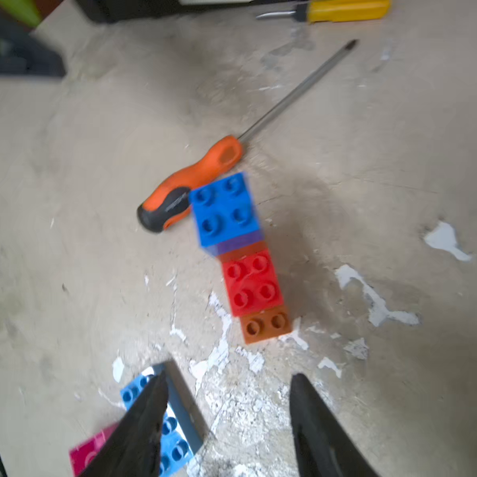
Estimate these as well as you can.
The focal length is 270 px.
Query: How far away from the viewer does the stacked lego bricks near [242, 248] sit? Say it as you would aloud.
Result: one hundred fifty-two millimetres
Query: Which way, up or down in its own camera frame, should the end effector shift to point directly at the stacked lego bricks near [242, 248]?
Result: up
Query: lateral offset of the stacked lego bricks near [242, 248] from the gripper fingers? Say it as you would aloud.
Result: right nine millimetres
